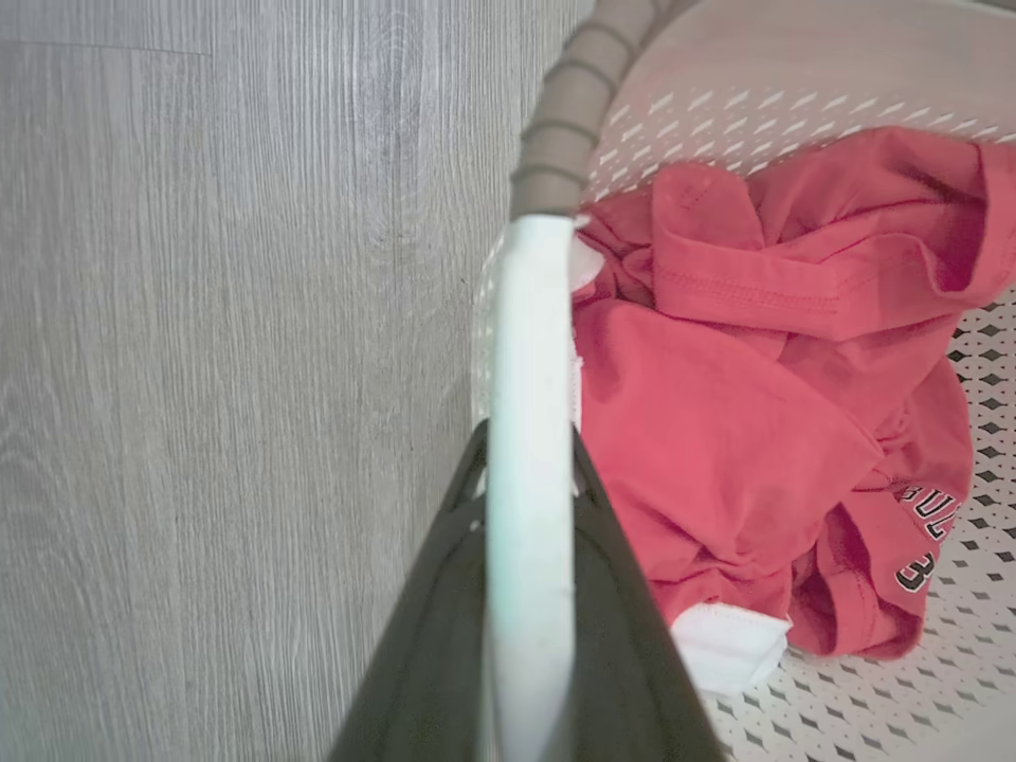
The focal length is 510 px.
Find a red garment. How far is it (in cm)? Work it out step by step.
Location: (772, 305)
Edges: (761, 611), (865, 132)
Size in pixels = sqrt((865 - 761)**2 + (611 - 132)**2) = 490 px
Real size ~ 17.3 cm
Depth = focal length * real size / size in pixels = 510 * 17.3 / 490 = 18.0 cm
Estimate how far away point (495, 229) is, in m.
0.343
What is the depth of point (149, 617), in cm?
30.2
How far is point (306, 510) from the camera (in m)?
0.324
